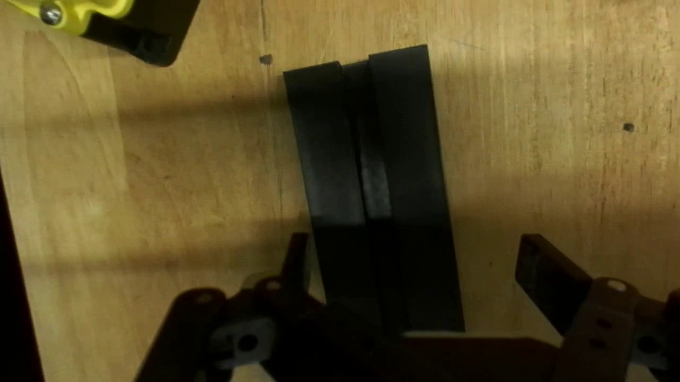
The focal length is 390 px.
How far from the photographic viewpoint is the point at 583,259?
0.189m

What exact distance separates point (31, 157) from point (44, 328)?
0.316ft

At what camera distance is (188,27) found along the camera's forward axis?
7.38 inches

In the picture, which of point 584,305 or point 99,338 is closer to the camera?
point 584,305

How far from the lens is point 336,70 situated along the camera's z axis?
0.171 meters

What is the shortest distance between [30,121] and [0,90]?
21 millimetres

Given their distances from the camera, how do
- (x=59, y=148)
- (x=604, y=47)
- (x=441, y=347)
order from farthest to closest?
(x=59, y=148) → (x=604, y=47) → (x=441, y=347)

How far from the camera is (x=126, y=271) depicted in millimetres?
211

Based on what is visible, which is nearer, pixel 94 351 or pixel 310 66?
pixel 310 66

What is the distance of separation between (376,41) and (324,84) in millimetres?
35

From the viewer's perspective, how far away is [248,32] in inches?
7.34

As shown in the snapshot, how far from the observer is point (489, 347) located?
0.092 m

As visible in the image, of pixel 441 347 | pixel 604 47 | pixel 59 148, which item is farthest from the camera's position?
pixel 59 148

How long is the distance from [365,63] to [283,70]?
0.039m

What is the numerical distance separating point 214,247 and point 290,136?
0.233ft

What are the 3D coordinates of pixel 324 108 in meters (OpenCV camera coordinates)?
(-0.008, -0.038, 0.174)

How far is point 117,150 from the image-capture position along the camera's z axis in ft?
0.659

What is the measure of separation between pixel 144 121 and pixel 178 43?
43mm

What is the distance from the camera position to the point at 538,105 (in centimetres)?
18.0

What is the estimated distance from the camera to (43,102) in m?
0.201

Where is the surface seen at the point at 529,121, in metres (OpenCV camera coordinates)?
(0.088, -0.033, 0.182)

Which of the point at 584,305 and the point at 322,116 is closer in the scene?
the point at 584,305

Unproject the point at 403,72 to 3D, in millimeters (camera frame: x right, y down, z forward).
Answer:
(27, -52, 170)
